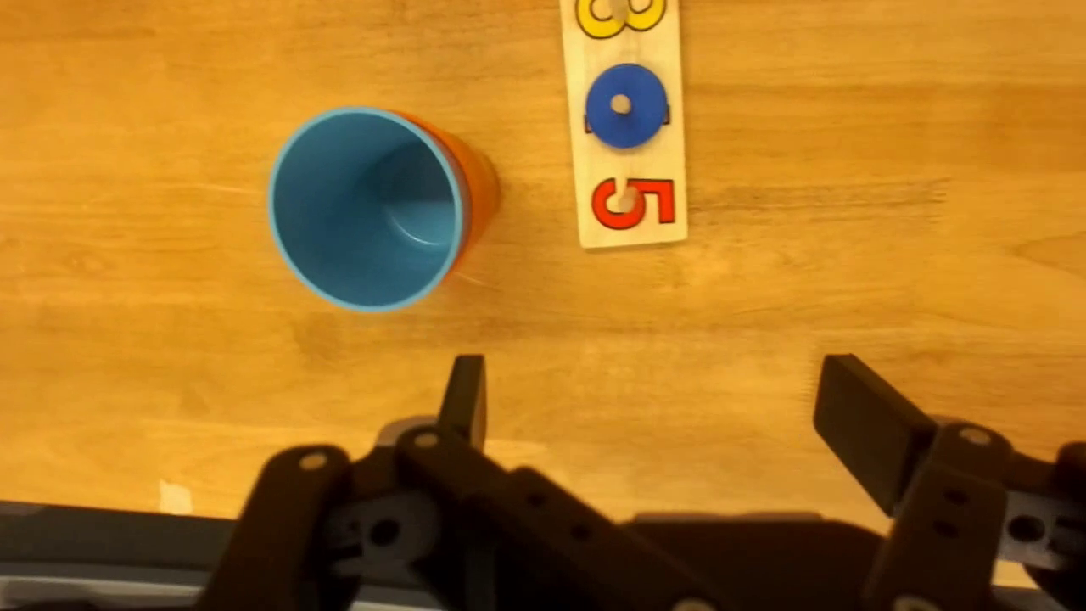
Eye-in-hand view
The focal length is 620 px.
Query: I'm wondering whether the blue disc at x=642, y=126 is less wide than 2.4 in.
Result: Yes.
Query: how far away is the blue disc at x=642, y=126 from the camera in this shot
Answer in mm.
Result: That's 291 mm.
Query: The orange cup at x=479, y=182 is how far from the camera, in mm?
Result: 284 mm, roughly.
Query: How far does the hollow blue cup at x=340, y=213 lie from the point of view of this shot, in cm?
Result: That's 28.9 cm.
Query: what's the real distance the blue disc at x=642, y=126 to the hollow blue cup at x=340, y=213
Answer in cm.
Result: Straight line: 14.7 cm.
